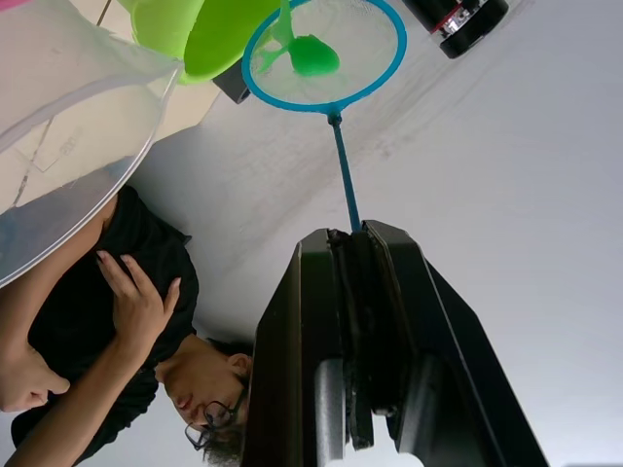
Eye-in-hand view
Query: Are the camera and the point at [405, 413] more than 0.09 m apart?
Result: No
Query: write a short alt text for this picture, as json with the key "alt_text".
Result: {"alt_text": "a black gripper holding a small blue net, with a person in a black shirt and glasses nearby"}
Query: What depth does the camera see the spot at [314, 54] at in m?
Result: 0.19
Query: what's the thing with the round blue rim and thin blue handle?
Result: a small mesh net
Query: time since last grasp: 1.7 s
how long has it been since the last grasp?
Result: 1.7 s
Query: What's the depth to the point at [524, 22] in m?
Result: 0.53
Query: The point at [433, 92] or the point at [319, 274], farther from camera?
Result: point at [433, 92]
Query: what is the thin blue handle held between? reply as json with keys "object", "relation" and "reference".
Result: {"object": "thin blue handle", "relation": "between", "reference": "black gripper jaws"}
